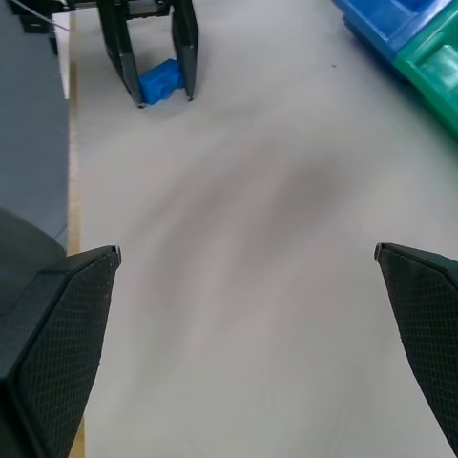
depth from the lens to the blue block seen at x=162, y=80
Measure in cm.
about 23.7 centimetres
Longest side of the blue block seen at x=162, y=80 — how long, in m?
about 0.029 metres
